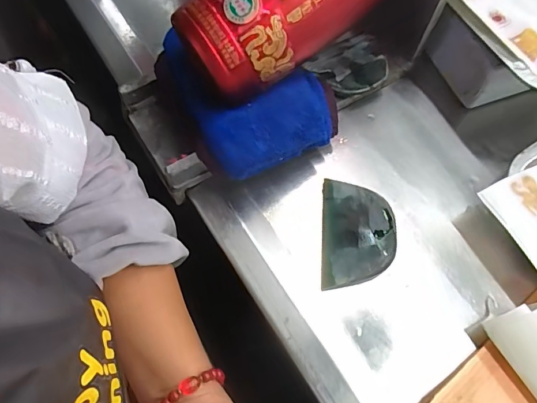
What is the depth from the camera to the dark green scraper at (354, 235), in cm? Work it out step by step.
Edge pixels: (332, 179), (332, 290)
Actual size across the line of sight ≈ 8.7 cm
Size in pixels = 290 - 179 = 111 px
Focal length ≈ 410 px
Depth = focal length · actual size / size in pixels = 410 · 8.7 / 111 = 32.1 cm
